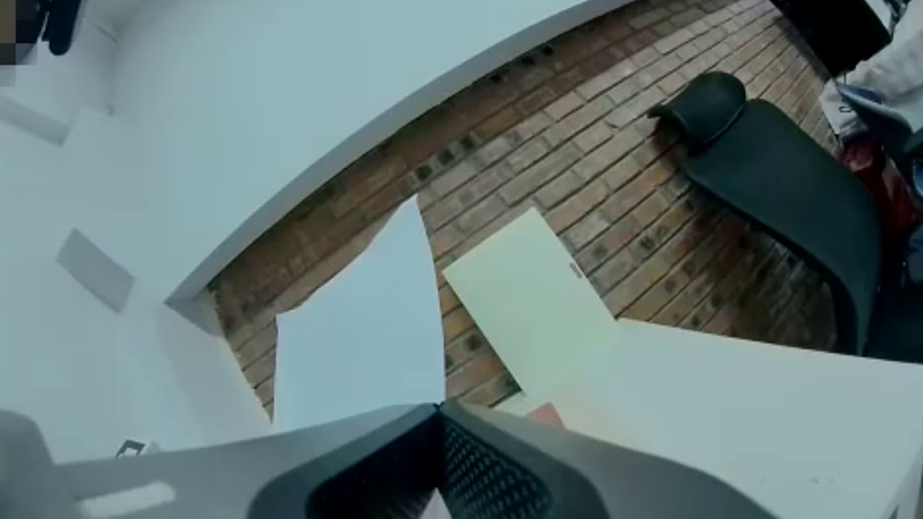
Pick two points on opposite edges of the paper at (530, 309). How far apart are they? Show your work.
Actual span ≈ 23.0 cm
Opposite edges: (489, 339), (581, 274)
Span in pixels = √((581 - 489)² + (339 - 274)²) = 113 px
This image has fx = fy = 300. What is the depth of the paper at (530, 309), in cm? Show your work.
Depth = focal length × actual span / span in pixels = 300 × 23.0 / 113 = 61.1 cm
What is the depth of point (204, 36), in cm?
70.9
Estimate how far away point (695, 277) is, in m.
0.604
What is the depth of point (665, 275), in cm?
61.7
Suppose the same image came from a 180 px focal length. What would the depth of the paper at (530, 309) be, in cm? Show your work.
Depth = focal length × actual span / span in pixels = 180 × 23.0 / 113 = 36.6 cm
